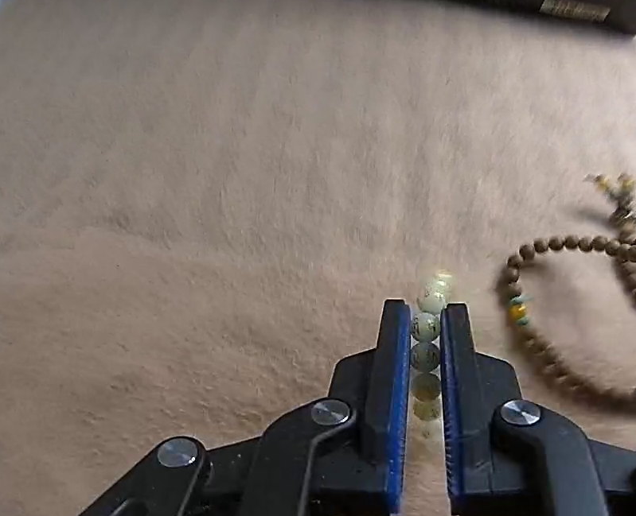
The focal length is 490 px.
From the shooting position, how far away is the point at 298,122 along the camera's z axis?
22.5 centimetres

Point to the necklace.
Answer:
(626,247)

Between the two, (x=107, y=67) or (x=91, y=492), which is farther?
(x=107, y=67)

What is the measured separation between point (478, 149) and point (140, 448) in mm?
194

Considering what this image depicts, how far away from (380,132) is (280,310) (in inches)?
3.76

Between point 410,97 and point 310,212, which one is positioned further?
point 410,97

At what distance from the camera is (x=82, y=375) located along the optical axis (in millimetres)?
177

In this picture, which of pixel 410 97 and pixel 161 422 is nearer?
pixel 161 422

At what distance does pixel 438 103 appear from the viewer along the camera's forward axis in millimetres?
228

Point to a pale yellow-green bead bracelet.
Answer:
(427,327)

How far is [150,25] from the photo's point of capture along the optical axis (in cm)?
26.3

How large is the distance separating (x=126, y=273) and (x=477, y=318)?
0.142m

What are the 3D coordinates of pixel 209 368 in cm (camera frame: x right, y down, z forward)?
(-4.1, 4.1, 17.7)

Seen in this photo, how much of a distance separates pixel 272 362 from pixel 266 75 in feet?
0.475

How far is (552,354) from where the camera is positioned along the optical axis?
16.9cm

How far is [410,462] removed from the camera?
15.6 centimetres

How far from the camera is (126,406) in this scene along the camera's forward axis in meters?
0.172

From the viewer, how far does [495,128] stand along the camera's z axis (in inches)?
8.64

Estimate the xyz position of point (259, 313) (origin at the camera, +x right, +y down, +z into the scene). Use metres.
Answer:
(-0.022, 0.021, 0.186)
